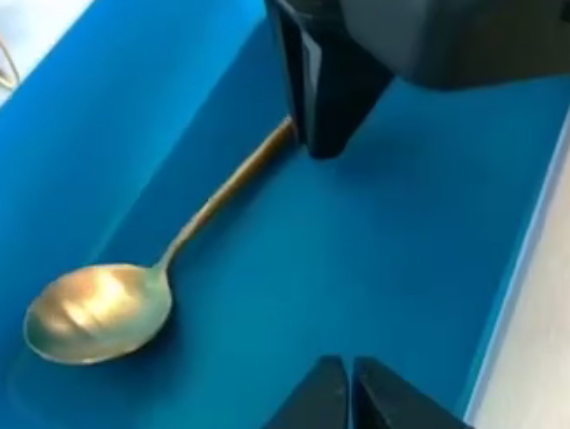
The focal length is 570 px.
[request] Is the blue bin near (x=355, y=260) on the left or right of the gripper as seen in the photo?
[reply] right
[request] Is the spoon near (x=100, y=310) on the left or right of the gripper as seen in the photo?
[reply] left
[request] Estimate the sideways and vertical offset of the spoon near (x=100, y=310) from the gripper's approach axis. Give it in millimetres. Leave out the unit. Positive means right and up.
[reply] (-82, -25)
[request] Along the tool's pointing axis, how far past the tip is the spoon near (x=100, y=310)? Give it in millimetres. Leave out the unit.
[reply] 93
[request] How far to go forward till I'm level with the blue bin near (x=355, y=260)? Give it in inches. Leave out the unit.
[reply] 3.9
